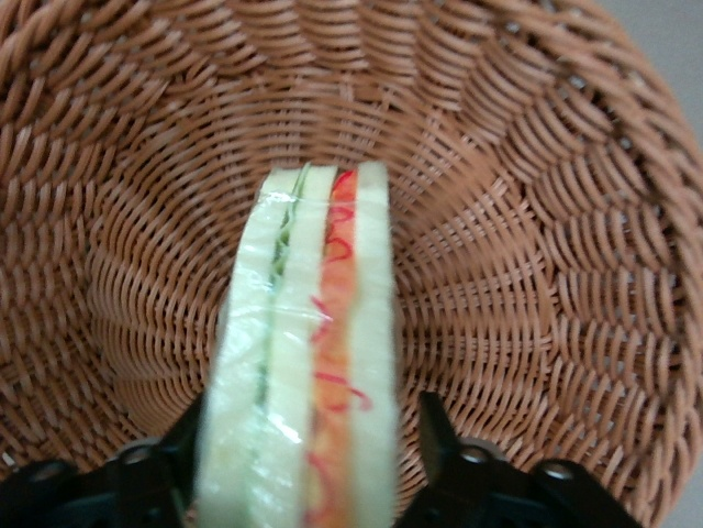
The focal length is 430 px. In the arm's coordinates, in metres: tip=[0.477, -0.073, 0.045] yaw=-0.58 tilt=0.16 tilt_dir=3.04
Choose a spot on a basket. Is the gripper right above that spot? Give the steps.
Basket: pixel (538, 149)
Spot straight below the gripper: (337, 367)
Offset right in the picture ~ 0.076 m
Offset up in the picture ~ 0.094 m
Picture right, in the arm's axes = (cos(yaw), sin(yaw)) = (cos(-0.58), sin(-0.58)) = (0.836, -0.548)
Picture up, in the arm's axes = (-sin(yaw), cos(yaw)) = (0.548, 0.836)
Move = offset right * picture right + offset up * picture up = 0.076 * (0.836, -0.548) + 0.094 * (0.548, 0.836) = (0.115, 0.037) m
New position = tip + move = (0.477, -0.073) + (0.115, 0.037) = (0.592, -0.036) m
Length of the move = sqrt(0.115**2 + 0.037**2) = 0.121 m
Lined up (within 0.02 m)? 0.121 >= 0.02, so no
